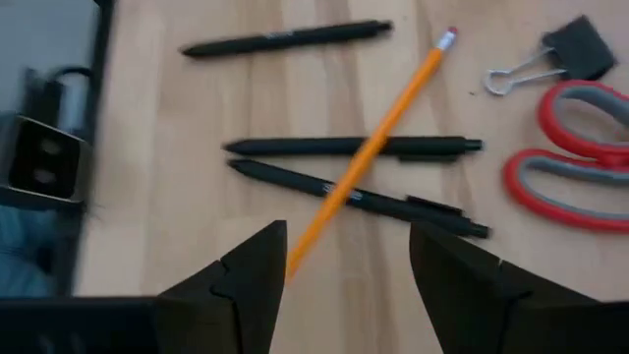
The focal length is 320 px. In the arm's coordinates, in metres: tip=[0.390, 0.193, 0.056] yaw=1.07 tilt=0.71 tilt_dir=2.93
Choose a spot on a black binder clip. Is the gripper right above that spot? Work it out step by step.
Black binder clip: at (575, 49)
Where the gripper would land: (363, 249)
Error right in the picture ≈ 0.116 m
Error up in the picture ≈ 0.100 m
Picture right, in the arm's axes = (cos(yaw), sin(yaw)) = (cos(1.07), sin(1.07)) = (0.480, 0.877)
Picture up, in the arm's axes = (-sin(yaw), cos(yaw)) = (-0.877, 0.480)
Move = error right × picture right + error up × picture up = 0.116 × (0.480, 0.877) + 0.100 × (-0.877, 0.480) = (-0.032, 0.150) m
New position = tip + move = (0.390, 0.193) + (-0.032, 0.150) = (0.358, 0.343) m
Length of the move = √((-0.032)² + 0.150²) = 0.153 m
Lined up (within 0.02 m)? 0.153 ≥ 0.02, so no
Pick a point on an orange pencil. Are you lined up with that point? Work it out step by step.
Orange pencil: at (369, 158)
Where the gripper would land: (363, 249)
Error right in the picture ≈ 0.006 m
Error up in the picture ≈ 0.045 m
Picture right, in the arm's axes = (cos(yaw), sin(yaw)) = (cos(1.07), sin(1.07)) = (0.480, 0.877)
Picture up, in the arm's axes = (-sin(yaw), cos(yaw)) = (-0.877, 0.480)
Move = error right × picture right + error up × picture up = 0.006 × (0.480, 0.877) + 0.045 × (-0.877, 0.480) = (-0.037, 0.027) m
New position = tip + move = (0.390, 0.193) + (-0.037, 0.027) = (0.353, 0.220) m
Length of the move = √((-0.037)² + 0.027²) = 0.046 m
Lined up (within 0.02 m)? 0.046 ≥ 0.02, so no
